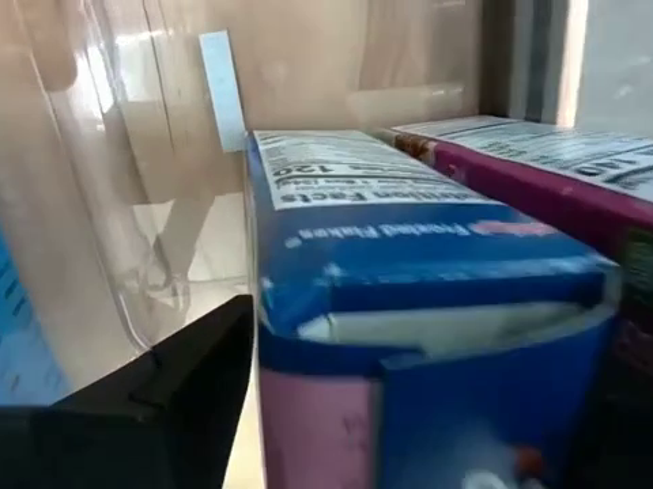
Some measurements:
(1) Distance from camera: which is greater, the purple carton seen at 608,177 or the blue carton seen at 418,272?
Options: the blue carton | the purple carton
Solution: the purple carton
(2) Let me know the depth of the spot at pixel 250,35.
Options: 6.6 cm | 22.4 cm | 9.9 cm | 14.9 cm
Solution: 14.9 cm
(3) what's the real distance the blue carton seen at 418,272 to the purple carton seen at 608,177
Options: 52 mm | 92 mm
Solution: 52 mm
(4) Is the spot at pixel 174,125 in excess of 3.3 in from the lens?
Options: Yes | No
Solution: Yes
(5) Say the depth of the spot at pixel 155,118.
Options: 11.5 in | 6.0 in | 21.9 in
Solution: 6.0 in
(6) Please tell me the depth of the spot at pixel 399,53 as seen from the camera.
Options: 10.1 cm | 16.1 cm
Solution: 16.1 cm
